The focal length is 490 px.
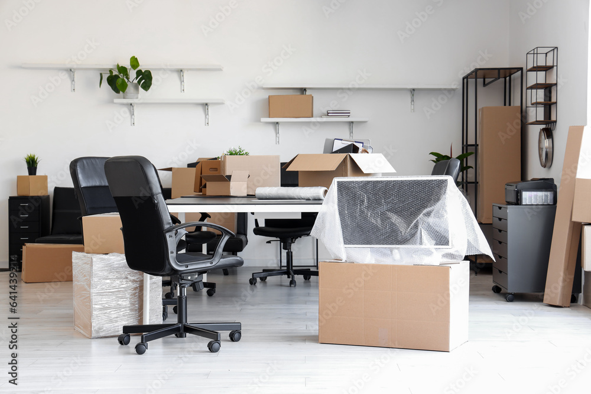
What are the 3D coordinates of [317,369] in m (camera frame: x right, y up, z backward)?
(0.10, -0.76, -2.17)

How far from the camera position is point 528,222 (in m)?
3.45

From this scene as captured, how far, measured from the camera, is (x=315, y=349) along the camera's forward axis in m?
2.42

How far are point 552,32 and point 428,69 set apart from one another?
127 centimetres

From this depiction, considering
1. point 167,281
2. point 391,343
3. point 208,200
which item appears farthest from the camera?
point 167,281

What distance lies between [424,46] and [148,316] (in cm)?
383

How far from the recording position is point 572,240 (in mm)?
3252

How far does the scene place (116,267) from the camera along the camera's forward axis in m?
2.65

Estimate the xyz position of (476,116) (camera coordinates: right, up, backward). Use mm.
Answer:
(1749, 782, -4723)

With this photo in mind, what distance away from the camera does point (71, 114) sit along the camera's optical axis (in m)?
5.02

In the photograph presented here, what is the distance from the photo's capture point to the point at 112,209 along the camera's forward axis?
11.0ft

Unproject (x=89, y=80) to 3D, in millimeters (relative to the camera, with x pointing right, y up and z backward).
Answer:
(-2114, 1195, -5020)

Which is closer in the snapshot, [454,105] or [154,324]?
[154,324]

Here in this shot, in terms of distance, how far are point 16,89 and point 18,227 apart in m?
1.43

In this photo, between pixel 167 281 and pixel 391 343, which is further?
pixel 167 281

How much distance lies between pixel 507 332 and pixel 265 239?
111 inches

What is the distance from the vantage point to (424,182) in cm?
222

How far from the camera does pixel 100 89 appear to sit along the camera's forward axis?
5020mm

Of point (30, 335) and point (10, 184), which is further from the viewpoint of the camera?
point (10, 184)

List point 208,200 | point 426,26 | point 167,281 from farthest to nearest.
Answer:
point 426,26 > point 167,281 > point 208,200

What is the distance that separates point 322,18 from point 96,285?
3.59 meters

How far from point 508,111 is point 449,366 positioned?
3118 millimetres

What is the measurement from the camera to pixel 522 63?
15.2 feet
